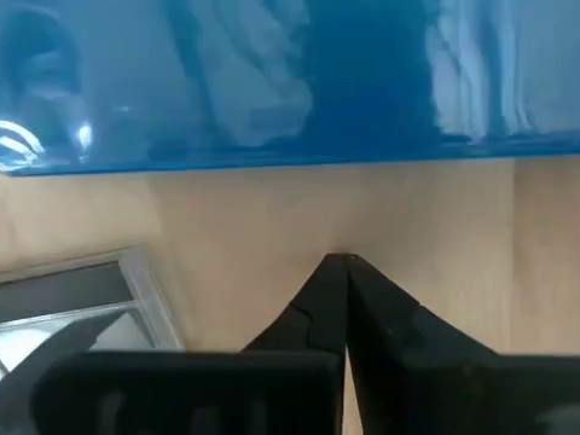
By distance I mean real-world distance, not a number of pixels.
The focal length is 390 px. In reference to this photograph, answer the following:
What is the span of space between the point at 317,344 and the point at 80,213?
3.31 inches

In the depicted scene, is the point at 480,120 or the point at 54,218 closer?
the point at 480,120

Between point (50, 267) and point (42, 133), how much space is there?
0.05 m

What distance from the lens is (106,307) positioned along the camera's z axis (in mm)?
119

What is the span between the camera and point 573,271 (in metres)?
0.10

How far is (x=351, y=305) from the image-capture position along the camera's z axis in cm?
8.5

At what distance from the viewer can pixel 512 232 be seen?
0.10 meters

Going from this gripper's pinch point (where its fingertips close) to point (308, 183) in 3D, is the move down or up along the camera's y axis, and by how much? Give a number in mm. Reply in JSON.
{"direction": "up", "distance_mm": 26}

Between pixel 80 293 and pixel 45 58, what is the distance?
67 millimetres

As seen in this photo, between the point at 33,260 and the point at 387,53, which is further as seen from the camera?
the point at 33,260

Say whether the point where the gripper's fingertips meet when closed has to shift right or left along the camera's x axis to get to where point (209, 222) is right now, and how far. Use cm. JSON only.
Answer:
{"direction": "left", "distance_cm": 3.6}

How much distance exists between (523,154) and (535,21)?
27 millimetres

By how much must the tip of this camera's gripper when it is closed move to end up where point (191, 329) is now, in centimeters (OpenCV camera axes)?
(-4.4, 1.7, 1.3)

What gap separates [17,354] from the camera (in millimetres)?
126

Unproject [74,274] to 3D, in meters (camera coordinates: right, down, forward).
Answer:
(-0.065, 0.017, 0.118)

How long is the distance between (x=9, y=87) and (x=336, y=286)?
0.09 metres

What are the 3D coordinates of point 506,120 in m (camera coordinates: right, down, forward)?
(0.047, -0.021, 0.082)

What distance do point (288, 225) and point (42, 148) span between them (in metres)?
0.06

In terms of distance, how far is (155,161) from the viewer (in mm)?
91

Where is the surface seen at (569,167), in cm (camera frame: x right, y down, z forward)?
(6.7, -1.2, 9.0)

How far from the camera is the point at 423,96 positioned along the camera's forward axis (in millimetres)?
82

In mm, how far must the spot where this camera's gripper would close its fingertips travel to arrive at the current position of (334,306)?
34

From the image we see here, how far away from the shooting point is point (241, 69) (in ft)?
0.28

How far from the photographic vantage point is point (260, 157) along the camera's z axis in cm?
8.9

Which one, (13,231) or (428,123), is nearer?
(428,123)
